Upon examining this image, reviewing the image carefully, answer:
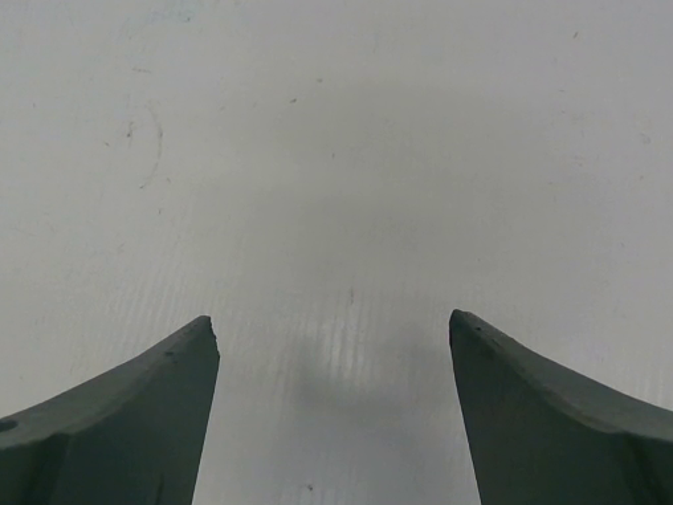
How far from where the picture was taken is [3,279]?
0.833ft

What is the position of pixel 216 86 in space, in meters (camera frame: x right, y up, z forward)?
(-0.061, 0.084, 0.265)

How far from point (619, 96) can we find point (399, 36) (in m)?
0.108

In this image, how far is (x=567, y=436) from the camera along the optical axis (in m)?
0.075

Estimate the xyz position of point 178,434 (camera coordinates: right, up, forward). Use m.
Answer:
(-0.035, -0.040, 0.111)

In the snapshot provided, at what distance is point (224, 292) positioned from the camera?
9.40 inches

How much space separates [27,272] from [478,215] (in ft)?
0.720

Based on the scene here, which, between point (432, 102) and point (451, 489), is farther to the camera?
point (432, 102)

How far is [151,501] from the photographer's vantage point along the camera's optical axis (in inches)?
3.76

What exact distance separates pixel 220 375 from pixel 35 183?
0.141 m

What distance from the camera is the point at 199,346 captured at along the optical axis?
0.425 ft

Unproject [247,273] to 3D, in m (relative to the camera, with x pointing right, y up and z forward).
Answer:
(-0.041, -0.010, 0.240)

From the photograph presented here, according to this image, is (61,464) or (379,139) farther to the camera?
(379,139)

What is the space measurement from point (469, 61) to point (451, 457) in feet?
0.599

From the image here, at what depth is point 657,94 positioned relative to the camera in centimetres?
23.7

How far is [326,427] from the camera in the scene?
219 millimetres

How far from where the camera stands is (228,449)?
22.2 centimetres

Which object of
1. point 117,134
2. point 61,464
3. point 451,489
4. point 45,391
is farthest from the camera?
point 117,134

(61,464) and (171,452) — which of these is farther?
(171,452)

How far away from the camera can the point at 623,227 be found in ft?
0.736

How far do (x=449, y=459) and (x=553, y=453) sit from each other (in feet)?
0.466

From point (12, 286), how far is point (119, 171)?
0.077m

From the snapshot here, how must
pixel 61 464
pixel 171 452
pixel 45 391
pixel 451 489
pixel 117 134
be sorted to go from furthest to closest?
pixel 117 134
pixel 45 391
pixel 451 489
pixel 171 452
pixel 61 464
